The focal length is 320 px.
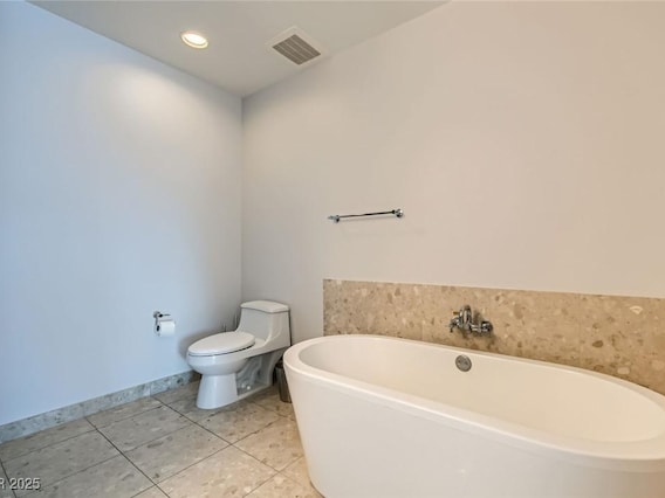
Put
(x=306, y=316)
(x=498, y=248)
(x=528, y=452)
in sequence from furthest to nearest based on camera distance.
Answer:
(x=306, y=316)
(x=498, y=248)
(x=528, y=452)

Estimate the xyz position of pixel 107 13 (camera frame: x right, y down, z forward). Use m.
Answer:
(-1.34, -1.41, 2.00)

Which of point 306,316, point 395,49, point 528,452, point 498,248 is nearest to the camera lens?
point 528,452

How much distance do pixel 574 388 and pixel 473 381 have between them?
406mm

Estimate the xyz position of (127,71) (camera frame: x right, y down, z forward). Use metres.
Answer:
(-1.43, -1.24, 2.33)

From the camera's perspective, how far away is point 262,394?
245 cm

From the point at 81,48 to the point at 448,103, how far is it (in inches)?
91.8

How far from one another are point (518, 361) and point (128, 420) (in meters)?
2.31

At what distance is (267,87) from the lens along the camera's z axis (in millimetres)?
2782

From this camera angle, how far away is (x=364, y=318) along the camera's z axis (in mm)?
2151

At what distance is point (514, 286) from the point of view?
159cm

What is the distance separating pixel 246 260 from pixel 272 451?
5.37ft

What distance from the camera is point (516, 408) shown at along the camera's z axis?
1.41 metres

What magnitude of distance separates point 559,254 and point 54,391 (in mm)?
2941

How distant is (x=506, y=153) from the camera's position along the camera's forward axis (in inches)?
63.2

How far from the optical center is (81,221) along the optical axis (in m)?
2.14

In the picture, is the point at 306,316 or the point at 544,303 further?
the point at 306,316

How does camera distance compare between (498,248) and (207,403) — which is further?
(207,403)

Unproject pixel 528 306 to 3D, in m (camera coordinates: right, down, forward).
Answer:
(0.98, 0.29, 1.55)

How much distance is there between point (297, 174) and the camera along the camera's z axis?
2553 millimetres

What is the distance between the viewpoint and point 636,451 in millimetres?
753

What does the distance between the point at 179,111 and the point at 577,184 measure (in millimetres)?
2723

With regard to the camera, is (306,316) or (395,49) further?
(306,316)
